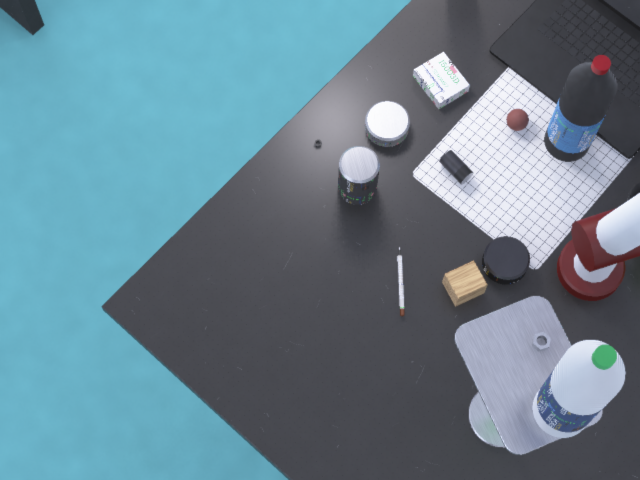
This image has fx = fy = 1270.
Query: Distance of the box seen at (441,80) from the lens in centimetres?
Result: 244 cm
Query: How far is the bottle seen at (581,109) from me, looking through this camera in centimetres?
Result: 221 cm
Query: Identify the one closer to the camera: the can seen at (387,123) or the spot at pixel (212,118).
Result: the can seen at (387,123)
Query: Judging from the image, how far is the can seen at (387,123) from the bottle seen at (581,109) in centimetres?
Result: 38 cm
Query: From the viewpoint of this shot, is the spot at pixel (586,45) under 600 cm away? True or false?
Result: true
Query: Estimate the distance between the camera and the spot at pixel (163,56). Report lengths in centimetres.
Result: 340 cm
